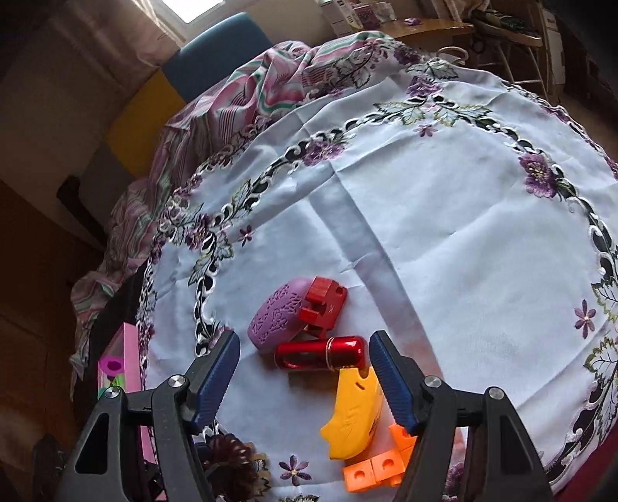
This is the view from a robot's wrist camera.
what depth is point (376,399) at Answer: Close to 5 in.
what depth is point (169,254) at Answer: Close to 15 in.
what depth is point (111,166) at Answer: Close to 27 in.
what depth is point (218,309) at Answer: Close to 10 in.
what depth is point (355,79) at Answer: Close to 12 in.
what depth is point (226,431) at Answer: Close to 7 in.
